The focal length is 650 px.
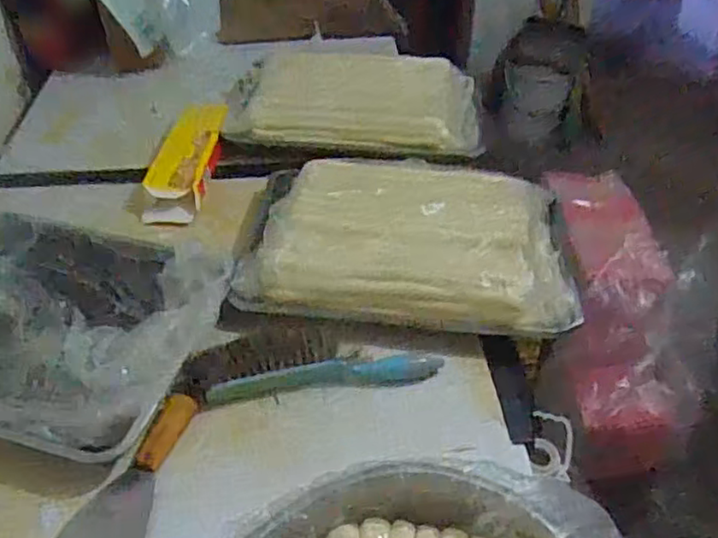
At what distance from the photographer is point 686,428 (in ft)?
4.554

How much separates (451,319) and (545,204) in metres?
0.308

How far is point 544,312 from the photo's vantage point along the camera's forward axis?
86.2 centimetres

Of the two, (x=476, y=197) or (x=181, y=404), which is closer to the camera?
(x=181, y=404)

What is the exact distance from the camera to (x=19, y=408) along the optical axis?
0.795 metres

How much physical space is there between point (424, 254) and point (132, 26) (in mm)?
999

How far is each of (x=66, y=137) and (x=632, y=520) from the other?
1438 millimetres

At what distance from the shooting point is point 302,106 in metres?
1.402

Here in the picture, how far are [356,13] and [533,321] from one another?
1238 mm

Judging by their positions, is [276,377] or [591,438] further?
[591,438]

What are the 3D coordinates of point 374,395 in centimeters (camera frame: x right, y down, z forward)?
(2.0, 16.3, 83.4)

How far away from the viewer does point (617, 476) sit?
4.612 feet

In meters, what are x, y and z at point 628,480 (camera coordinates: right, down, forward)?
(0.580, 0.455, 1.394)

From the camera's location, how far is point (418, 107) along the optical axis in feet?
4.485

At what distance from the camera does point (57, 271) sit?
100.3 centimetres

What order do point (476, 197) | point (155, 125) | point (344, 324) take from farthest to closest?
1. point (155, 125)
2. point (476, 197)
3. point (344, 324)

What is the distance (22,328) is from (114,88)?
2.298ft

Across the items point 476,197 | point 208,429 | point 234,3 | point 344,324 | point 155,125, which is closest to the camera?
point 208,429

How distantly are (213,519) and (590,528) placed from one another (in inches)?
15.74

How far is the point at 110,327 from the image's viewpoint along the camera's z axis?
2.935 feet

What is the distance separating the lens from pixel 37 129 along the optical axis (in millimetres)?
1395

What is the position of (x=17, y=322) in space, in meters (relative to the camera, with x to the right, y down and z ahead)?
(-0.486, 0.076, 0.923)
